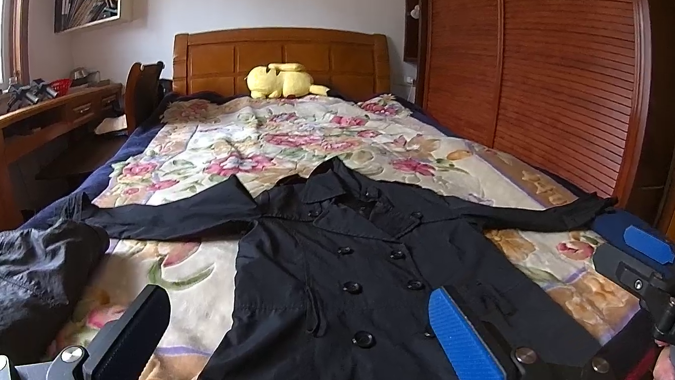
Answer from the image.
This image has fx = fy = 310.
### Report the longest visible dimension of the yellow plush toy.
About 367 millimetres

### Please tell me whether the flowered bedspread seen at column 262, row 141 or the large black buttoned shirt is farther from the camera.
The flowered bedspread

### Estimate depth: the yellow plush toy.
About 1620 millimetres

